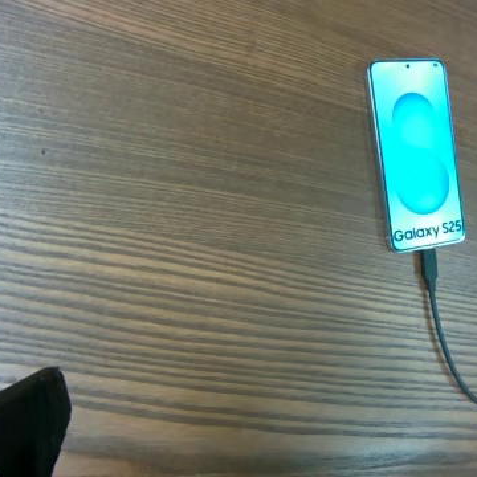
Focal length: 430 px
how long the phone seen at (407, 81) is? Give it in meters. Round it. 0.14 meters end to end.
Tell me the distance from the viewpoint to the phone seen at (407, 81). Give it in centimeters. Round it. The phone seen at (407, 81) sits about 33 centimeters away.
